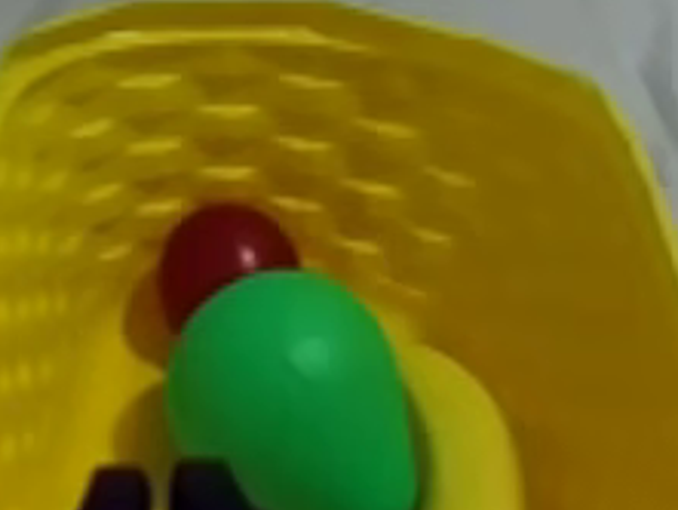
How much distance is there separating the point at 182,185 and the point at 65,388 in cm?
8.5

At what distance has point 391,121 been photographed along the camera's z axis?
16.03 inches

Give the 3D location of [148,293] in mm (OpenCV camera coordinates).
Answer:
(-67, 14, 415)

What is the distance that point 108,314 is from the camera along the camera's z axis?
15.96 inches

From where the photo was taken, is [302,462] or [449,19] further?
[449,19]

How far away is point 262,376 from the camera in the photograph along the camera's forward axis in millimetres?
325

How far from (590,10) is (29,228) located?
426 millimetres

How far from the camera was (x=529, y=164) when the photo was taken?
0.384 metres

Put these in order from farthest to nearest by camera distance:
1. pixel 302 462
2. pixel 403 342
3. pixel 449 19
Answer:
pixel 449 19 > pixel 403 342 > pixel 302 462

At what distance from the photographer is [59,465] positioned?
13.96 inches

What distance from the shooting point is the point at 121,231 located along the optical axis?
1.335ft

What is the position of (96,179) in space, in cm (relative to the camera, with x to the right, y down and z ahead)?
(-8.1, -2.5, 39.2)

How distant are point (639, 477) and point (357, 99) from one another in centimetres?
17.0

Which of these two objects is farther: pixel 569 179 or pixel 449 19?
pixel 449 19

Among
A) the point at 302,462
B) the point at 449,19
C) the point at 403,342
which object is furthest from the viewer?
the point at 449,19

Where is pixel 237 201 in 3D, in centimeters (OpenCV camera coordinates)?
(-3.6, -1.9, 42.0)

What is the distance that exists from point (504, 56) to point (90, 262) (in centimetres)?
15.5

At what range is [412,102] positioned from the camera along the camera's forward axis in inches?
15.82

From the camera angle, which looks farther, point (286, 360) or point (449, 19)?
point (449, 19)

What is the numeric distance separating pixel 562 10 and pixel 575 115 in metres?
0.327

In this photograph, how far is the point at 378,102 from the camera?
405mm

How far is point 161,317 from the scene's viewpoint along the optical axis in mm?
409

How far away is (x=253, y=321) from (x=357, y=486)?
55 millimetres
